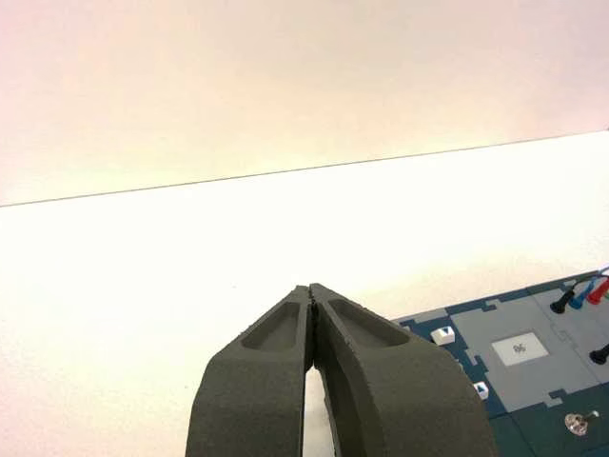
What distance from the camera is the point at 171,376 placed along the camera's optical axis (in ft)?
1.469

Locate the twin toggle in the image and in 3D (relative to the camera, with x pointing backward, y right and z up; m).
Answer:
(579, 423), at (-0.363, 0.236, -0.167)

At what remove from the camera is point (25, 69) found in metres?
0.479

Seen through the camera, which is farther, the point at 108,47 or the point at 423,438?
the point at 108,47

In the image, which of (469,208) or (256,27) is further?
(469,208)

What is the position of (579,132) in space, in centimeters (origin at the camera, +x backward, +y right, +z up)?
(-82.5, 53.4, 18.6)

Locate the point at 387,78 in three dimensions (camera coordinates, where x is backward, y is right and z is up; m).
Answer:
(-0.621, 0.123, 0.224)

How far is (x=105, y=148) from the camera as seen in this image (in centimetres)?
57.7

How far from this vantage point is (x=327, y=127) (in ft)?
2.147

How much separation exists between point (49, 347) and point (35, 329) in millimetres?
33

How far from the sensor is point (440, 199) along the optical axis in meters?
0.676

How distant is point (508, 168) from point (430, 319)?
17.53 inches

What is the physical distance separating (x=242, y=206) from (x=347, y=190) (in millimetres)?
173

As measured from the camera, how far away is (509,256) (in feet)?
1.983

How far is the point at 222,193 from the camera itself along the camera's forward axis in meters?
0.651

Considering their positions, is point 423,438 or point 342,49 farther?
point 342,49

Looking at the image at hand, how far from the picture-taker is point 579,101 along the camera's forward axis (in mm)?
764

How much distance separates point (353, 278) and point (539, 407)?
25.2 cm
